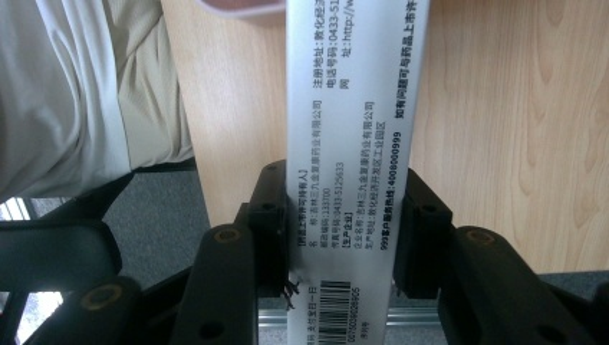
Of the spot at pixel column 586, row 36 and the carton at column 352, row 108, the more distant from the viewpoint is the spot at pixel column 586, row 36.
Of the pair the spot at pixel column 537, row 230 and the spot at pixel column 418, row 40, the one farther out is the spot at pixel column 537, row 230.
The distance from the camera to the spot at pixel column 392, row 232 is 8.1 cm.
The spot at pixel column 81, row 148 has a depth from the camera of 35.1 cm.
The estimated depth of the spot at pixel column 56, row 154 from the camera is 32.6 cm.
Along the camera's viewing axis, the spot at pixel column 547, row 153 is 32.2 cm out.
